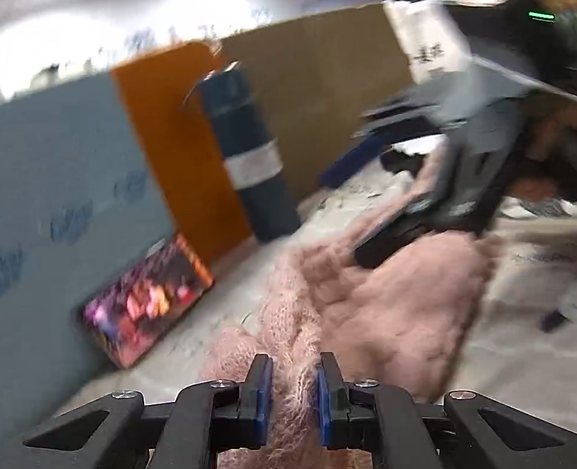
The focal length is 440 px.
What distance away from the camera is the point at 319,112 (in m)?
0.705

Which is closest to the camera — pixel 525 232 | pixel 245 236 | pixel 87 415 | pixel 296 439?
pixel 87 415

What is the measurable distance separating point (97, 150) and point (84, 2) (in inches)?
174.94

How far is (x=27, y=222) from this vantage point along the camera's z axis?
34.2 centimetres

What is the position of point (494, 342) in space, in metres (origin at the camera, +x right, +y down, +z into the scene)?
(0.117, 0.060, 0.228)

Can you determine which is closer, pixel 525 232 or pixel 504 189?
pixel 504 189

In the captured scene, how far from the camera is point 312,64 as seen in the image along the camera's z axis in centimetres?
69.3

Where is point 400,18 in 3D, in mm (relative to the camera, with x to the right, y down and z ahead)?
(238, -470, 859)

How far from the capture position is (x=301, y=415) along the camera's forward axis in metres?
0.124

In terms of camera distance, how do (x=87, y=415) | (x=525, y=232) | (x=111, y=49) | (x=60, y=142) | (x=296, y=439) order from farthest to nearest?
(x=111, y=49) > (x=60, y=142) > (x=525, y=232) > (x=296, y=439) > (x=87, y=415)

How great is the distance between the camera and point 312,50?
0.692 metres

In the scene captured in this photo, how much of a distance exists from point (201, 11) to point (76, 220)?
200.61 inches

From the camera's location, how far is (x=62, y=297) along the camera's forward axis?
14.13 inches

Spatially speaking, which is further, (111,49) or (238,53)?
(111,49)

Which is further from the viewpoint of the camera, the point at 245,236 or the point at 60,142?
the point at 245,236

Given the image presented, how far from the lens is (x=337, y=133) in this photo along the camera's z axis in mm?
727

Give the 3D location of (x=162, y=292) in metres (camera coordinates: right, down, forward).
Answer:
(-0.128, 0.058, 0.436)

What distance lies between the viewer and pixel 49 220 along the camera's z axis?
0.361 m

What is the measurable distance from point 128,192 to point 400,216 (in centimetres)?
31.7

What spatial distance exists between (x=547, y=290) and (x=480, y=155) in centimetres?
11.1

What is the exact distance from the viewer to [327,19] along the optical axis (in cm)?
71.0

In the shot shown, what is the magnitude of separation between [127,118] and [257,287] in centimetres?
23.2

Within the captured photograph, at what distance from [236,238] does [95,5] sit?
14.484ft
